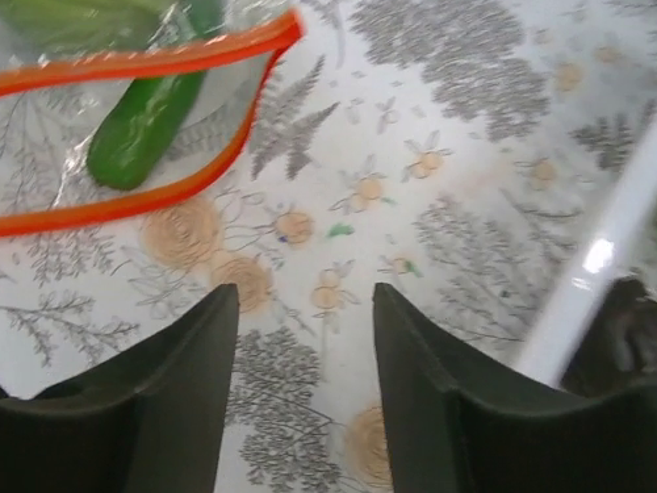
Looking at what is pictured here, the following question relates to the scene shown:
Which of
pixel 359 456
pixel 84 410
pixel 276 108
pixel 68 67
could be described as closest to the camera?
pixel 84 410

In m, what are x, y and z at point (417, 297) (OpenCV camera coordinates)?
(0.045, 0.026, 0.264)

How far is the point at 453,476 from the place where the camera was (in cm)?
6.9

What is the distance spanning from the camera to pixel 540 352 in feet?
0.523

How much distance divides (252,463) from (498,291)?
5.84 inches

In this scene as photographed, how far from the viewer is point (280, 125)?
0.270 metres

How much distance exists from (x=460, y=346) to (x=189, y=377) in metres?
0.050

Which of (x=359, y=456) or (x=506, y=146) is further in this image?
(x=506, y=146)

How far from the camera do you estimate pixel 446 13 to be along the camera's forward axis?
28.6cm

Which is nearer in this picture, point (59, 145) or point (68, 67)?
point (68, 67)

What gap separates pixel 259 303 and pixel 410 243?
82 millimetres

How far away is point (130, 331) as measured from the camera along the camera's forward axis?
251 millimetres

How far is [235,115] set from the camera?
0.269 m

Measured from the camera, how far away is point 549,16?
291 mm

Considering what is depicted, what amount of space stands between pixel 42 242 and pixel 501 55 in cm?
26.3

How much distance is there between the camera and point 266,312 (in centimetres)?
25.7

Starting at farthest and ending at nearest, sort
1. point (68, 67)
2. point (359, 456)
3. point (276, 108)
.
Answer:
point (276, 108), point (359, 456), point (68, 67)

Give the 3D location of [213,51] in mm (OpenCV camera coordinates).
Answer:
(-44, -74, 191)

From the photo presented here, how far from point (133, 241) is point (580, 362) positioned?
0.211m

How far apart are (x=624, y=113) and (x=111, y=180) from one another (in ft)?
0.897

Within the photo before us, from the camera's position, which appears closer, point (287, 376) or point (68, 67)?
point (68, 67)

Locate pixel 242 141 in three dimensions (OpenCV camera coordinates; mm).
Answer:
(-45, -55, 267)

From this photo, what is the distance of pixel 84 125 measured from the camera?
0.262 m
